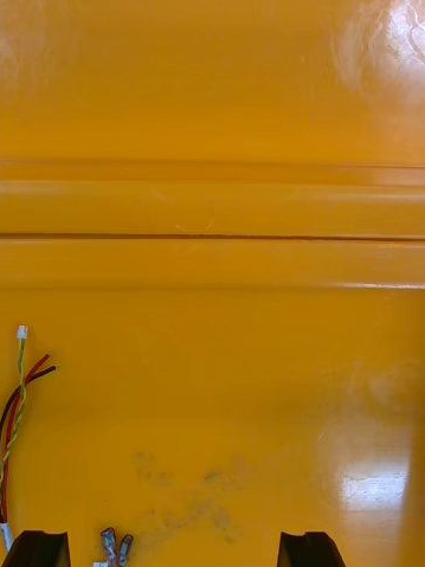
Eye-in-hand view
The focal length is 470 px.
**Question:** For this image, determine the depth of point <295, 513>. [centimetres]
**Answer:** Roughly 24.1 centimetres.

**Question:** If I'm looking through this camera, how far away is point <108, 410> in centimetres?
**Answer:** Roughly 21.6 centimetres.

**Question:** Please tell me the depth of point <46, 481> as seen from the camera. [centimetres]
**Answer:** Roughly 22.3 centimetres.

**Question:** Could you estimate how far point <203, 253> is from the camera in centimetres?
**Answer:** Roughly 13.6 centimetres.

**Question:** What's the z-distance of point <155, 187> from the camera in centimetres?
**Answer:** Roughly 13.1 centimetres.

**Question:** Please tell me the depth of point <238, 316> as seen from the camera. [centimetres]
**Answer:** Roughly 21.0 centimetres.

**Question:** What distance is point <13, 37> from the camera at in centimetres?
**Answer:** Roughly 17.5 centimetres.

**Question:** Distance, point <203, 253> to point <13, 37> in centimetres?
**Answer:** Roughly 11.6 centimetres.

